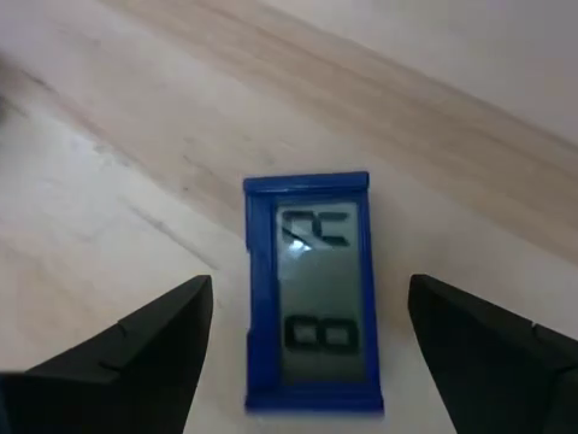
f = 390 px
What's the fingertip-to-target distance if the target is the blue clock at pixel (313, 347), in cm? Round it. Tell me briefly.
That's about 2 cm.

